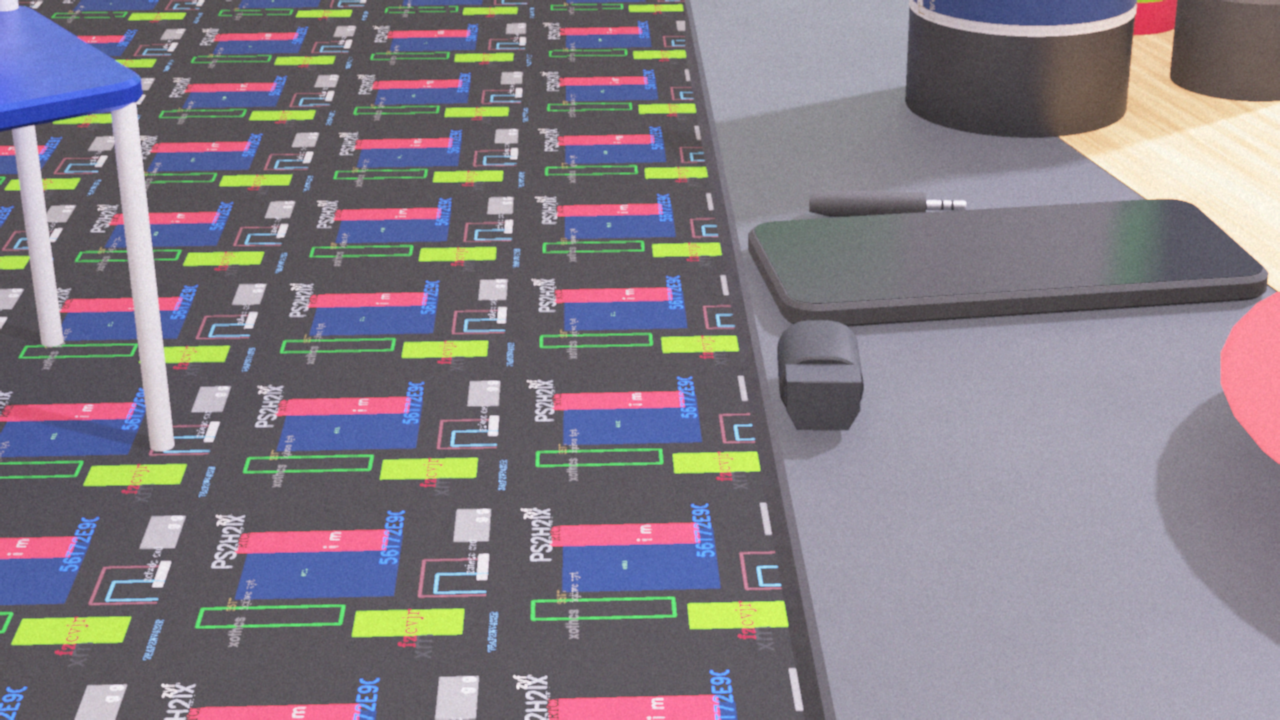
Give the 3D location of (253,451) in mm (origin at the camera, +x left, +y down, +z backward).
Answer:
(466, 110, -2518)

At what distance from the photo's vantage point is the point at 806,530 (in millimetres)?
524

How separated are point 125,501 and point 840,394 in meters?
1.96

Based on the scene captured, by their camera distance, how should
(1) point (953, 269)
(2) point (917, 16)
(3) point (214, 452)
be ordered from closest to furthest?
(1) point (953, 269) < (2) point (917, 16) < (3) point (214, 452)

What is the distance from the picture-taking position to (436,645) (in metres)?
2.12

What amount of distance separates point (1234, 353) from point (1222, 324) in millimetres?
79

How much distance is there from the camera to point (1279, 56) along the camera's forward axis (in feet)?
2.73

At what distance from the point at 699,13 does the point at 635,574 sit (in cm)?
133.0

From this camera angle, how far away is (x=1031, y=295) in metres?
0.64

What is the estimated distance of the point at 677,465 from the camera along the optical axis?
247.5 cm

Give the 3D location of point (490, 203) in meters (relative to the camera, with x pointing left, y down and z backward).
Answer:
(0.236, -0.247, -3.299)

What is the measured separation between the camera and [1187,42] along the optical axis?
2.787 ft

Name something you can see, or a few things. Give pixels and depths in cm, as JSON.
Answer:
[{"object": "phone", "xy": [1001, 262], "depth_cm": 66.3}]

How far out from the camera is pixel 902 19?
96.1cm

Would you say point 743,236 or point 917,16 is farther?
point 917,16

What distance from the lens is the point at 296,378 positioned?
270.7cm

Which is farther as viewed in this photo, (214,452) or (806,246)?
(214,452)

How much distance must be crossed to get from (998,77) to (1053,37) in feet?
0.08
